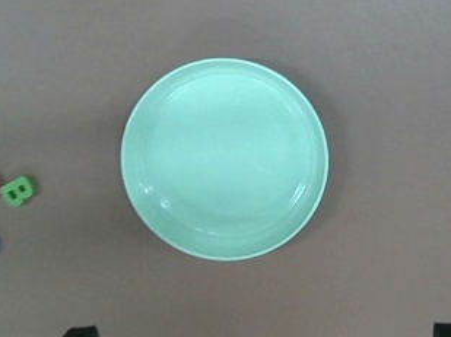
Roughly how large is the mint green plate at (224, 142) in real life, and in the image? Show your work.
True size ≈ 19.7 cm
Opposite edges: (121, 159), (327, 159)
Size in the image = 327 − 121 = 206 px
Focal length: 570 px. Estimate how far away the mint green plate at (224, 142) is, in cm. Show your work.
Depth = focal length × true size / size in the image = 570 × 19.7 / 206 = 54.5 cm
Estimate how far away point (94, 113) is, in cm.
55.9
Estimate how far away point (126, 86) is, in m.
0.555
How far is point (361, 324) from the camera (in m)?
0.594
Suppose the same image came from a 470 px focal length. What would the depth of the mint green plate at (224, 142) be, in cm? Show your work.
Depth = focal length × true size / size in the image = 470 × 19.7 / 206 = 44.9 cm
